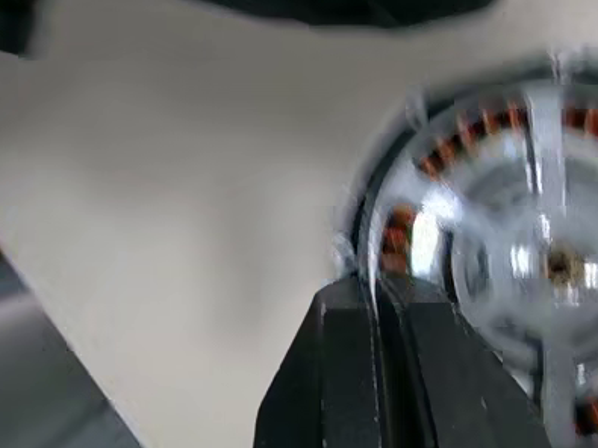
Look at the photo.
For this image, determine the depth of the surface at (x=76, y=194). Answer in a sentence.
The surface at (x=76, y=194) sits about 6.0 inches away.

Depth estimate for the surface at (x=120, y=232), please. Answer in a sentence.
The camera is 6.0 inches from the surface at (x=120, y=232).

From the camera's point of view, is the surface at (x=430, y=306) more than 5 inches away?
no

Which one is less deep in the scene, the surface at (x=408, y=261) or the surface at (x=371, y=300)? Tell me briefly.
Closer: the surface at (x=371, y=300)

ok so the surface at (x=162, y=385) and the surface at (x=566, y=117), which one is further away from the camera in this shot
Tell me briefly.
Probably the surface at (x=162, y=385).

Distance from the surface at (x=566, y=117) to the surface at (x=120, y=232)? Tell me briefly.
4.2 inches

